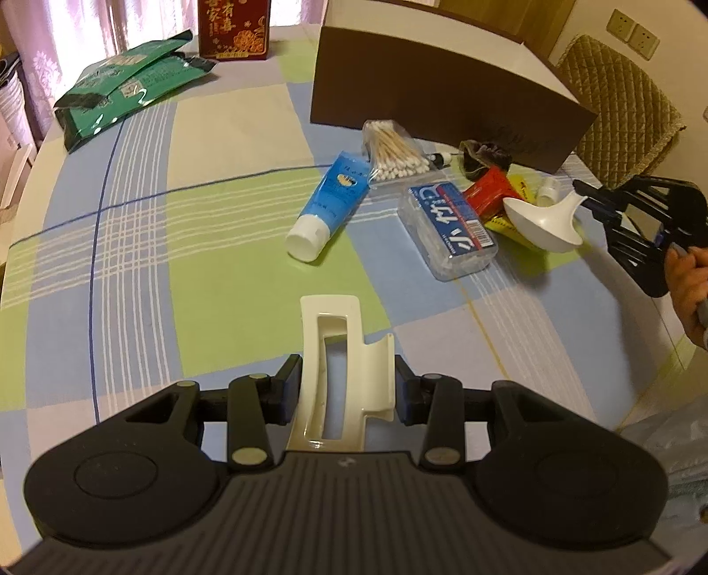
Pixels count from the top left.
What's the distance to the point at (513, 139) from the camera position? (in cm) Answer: 33.6 centimetres
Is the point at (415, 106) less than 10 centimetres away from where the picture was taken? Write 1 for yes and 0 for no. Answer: 0
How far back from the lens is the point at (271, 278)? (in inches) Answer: 9.3 inches
